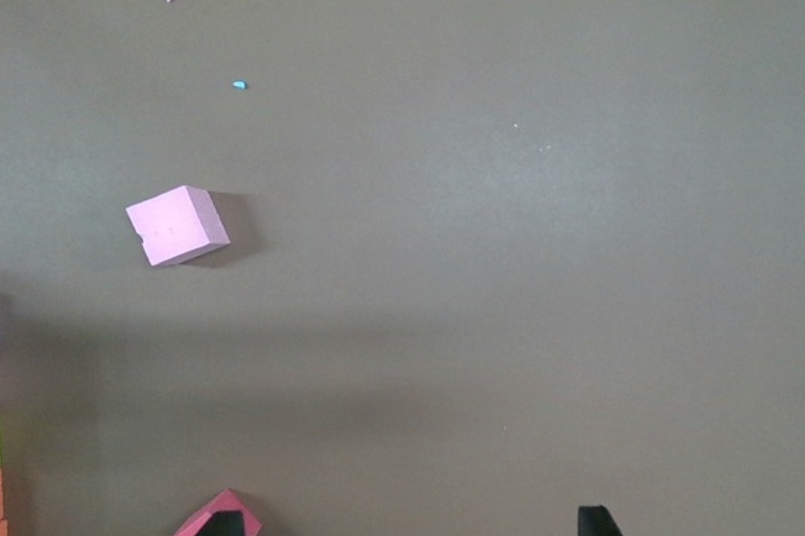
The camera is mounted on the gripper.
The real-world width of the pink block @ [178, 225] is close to 7.5 centimeters.
